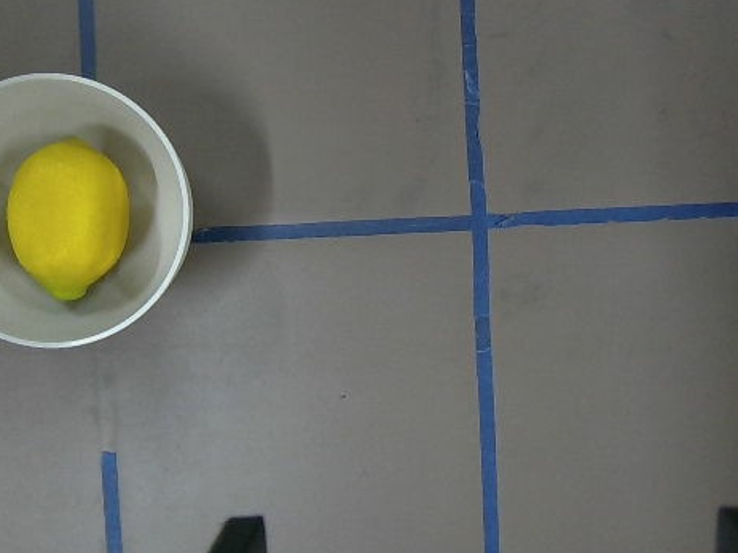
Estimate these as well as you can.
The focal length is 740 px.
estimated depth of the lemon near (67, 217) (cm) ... 41.6
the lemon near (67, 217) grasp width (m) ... 0.076
